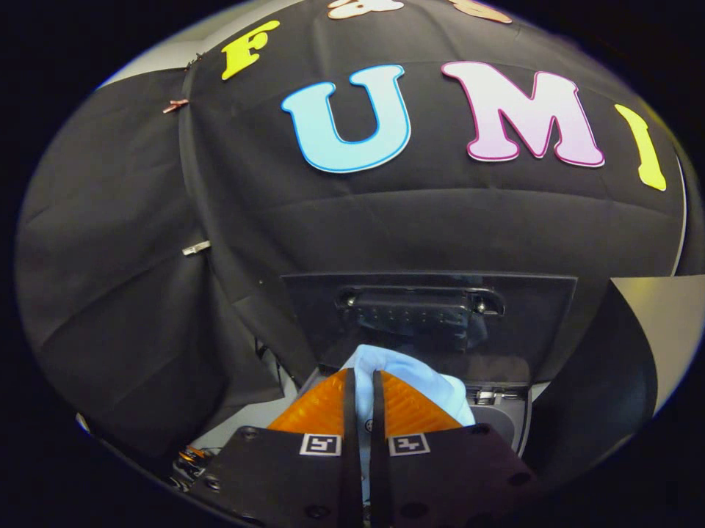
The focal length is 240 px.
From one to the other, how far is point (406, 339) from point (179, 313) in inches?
34.66

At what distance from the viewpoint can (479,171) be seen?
1.385 ft

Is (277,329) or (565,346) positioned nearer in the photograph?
(565,346)

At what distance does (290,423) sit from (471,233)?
0.53 meters

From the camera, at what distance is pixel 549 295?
0.611ft

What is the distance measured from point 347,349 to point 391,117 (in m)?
0.53

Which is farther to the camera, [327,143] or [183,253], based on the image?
[183,253]

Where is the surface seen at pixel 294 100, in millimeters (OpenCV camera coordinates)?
(-159, -486, 466)

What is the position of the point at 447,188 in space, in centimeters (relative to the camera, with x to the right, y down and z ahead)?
(20.2, -19.1, 46.7)

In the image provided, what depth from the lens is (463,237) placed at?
505mm

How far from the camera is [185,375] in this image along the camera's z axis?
75.1cm

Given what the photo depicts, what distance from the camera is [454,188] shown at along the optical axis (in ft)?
1.52

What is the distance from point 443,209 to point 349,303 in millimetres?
350

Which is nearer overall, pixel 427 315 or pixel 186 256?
pixel 427 315

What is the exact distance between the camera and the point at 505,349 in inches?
9.27

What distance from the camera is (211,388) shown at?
0.87 m

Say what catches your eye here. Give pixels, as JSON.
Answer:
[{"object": "light blue cloth", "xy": [423, 381]}]

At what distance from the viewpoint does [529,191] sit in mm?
392
